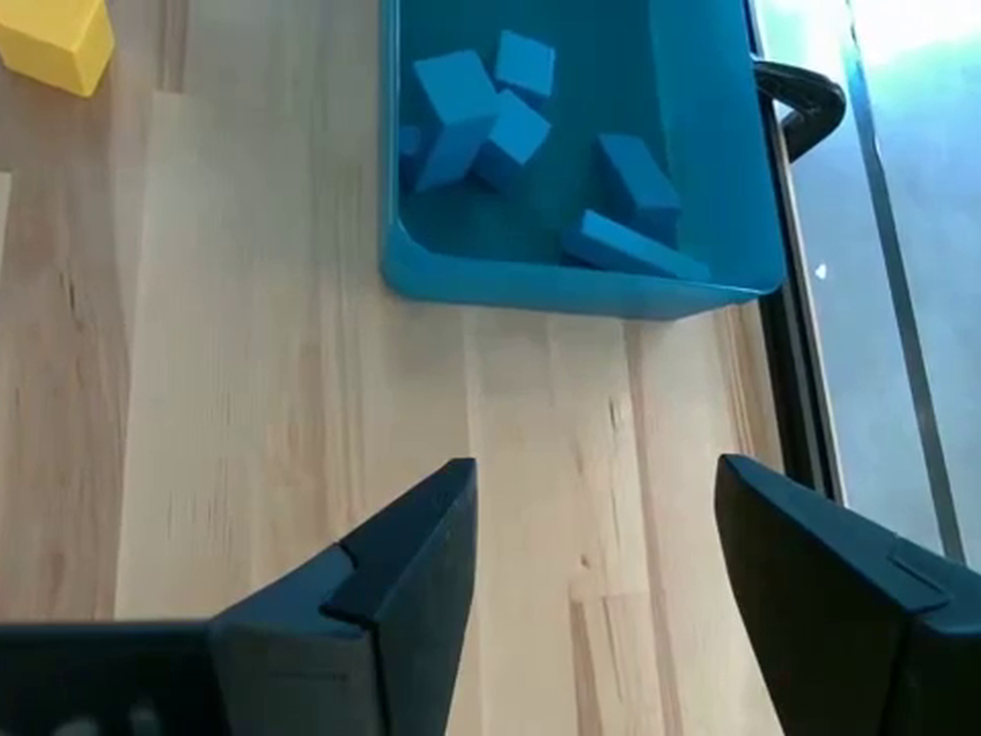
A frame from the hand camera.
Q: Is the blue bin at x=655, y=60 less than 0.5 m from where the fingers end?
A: Yes.
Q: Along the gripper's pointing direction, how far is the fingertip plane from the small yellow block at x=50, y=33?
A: 17.2 cm.
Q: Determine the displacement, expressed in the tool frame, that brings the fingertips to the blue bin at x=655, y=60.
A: Right: 5.8 cm / up: 9.0 cm / forward: 34.9 cm.
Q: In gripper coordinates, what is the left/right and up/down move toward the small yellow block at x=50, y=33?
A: Left: 19.1 cm / up: 8.6 cm.
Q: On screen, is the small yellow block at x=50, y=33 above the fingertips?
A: Yes.
